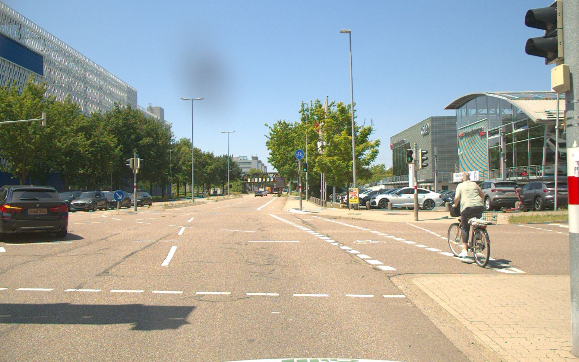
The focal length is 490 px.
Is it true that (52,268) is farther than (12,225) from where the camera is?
No

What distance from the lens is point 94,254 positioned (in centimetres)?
1065

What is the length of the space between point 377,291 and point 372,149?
2422 centimetres

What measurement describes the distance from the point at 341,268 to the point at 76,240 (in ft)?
26.8

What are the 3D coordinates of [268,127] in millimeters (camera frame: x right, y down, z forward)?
(-3405, -6475, 64937)

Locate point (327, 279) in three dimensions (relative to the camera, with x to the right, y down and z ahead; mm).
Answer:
(543, 1558, 7881)

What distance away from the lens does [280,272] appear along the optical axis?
27.6ft

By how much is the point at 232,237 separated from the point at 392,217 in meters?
10.6

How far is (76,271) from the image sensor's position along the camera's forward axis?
8.55 meters

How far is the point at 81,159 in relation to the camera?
61.1 m

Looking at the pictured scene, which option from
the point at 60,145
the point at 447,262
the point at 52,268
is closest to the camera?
the point at 52,268

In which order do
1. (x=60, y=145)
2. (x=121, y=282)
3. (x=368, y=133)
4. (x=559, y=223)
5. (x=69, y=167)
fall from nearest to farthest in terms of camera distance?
(x=121, y=282)
(x=559, y=223)
(x=368, y=133)
(x=60, y=145)
(x=69, y=167)

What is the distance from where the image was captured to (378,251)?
433 inches

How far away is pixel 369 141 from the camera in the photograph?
33.1 metres

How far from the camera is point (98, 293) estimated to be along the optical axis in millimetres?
6812

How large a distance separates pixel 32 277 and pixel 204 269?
110 inches

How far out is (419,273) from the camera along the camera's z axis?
8.49 metres

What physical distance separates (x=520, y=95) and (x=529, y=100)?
7.86 ft

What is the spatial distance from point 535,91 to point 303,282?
51.5 meters

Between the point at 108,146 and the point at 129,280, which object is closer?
the point at 129,280

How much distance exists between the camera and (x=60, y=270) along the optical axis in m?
8.54

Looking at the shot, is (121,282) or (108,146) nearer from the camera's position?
(121,282)

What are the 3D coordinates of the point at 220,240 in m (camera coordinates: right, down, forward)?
(-1.99, 1.62, 13.24)
